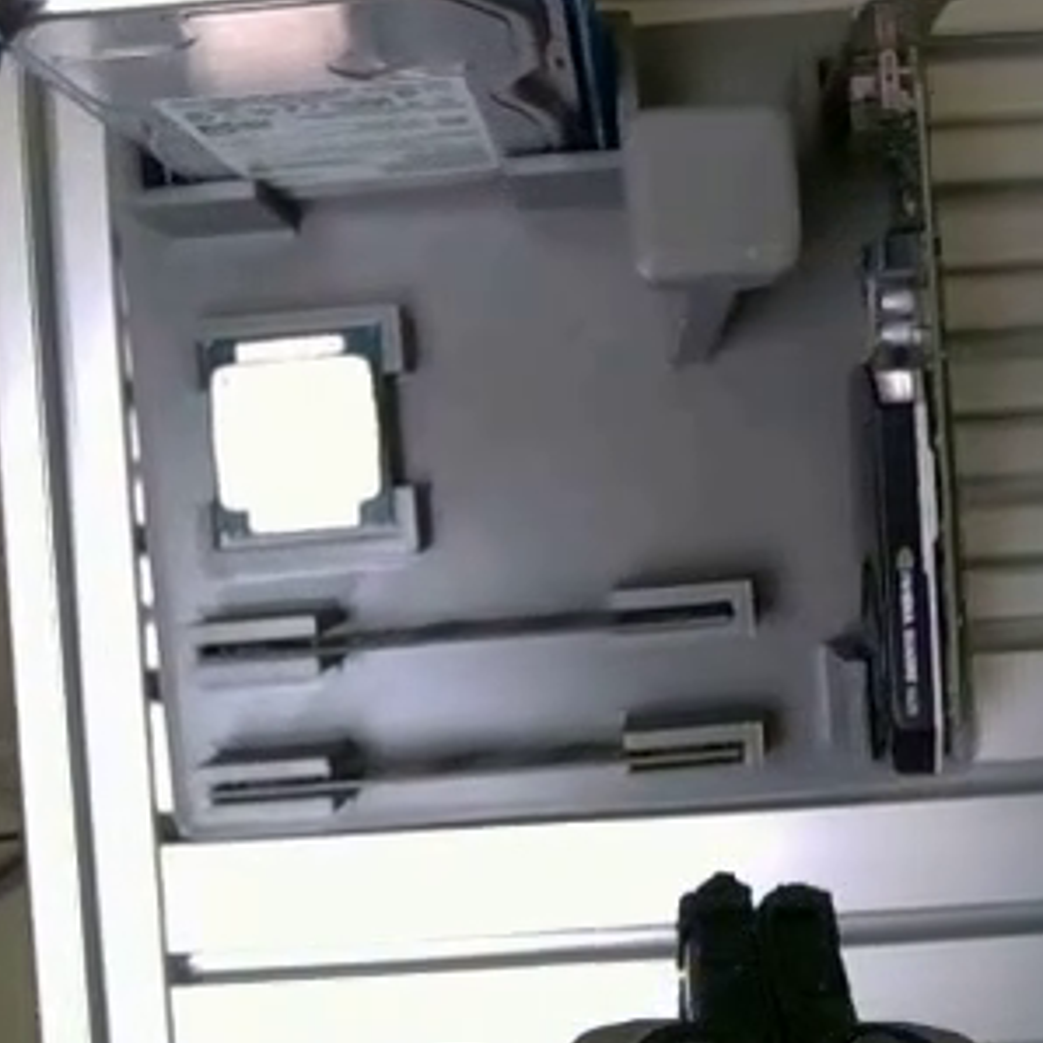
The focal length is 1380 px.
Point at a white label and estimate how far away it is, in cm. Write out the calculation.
Position in the image: (397, 124)
Edge pixels: (205, 147), (483, 120)
Span in pixels = √((483 − 205)² + (147 − 120)²) = 279 px
Actual span ≈ 6.1 cm
Depth = focal length × actual span / span in pixels = 1380 × 6.1 / 279 = 30.2 cm
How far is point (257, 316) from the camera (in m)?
0.353
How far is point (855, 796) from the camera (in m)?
0.375
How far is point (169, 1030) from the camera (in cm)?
37.9
